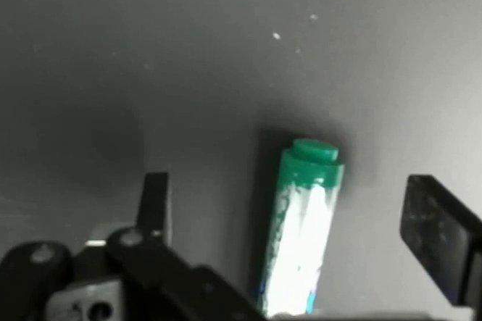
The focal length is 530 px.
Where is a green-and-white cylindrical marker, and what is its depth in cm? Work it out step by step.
Location: (302, 222)
Opposite edges: (270, 224), (328, 234)
Span in pixels = √((328 − 270)² + (234 − 224)²) = 59 px
Actual span ≈ 1.8 cm
Depth = focal length × actual span ÷ span in pixels = 530 × 1.8 ÷ 59 = 16.2 cm
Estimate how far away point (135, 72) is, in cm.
17.5
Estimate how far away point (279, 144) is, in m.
0.181
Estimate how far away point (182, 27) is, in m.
0.172
